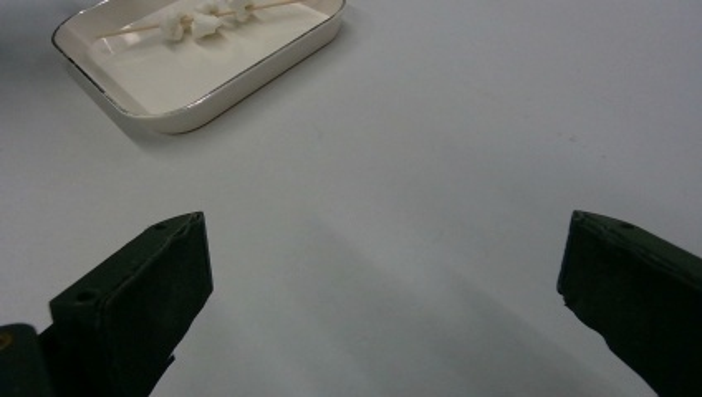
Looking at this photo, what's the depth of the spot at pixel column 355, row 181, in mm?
The spot at pixel column 355, row 181 sits about 161 mm away.
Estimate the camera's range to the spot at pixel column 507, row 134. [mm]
Maybe 169 mm.
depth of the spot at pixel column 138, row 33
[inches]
I'd estimate 10 in.
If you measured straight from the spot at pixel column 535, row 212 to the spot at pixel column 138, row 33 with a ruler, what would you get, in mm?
About 275 mm, straight-line.
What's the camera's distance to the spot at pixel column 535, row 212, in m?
It's roughly 0.14 m from the lens.
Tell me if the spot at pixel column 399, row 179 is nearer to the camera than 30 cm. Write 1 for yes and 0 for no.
1
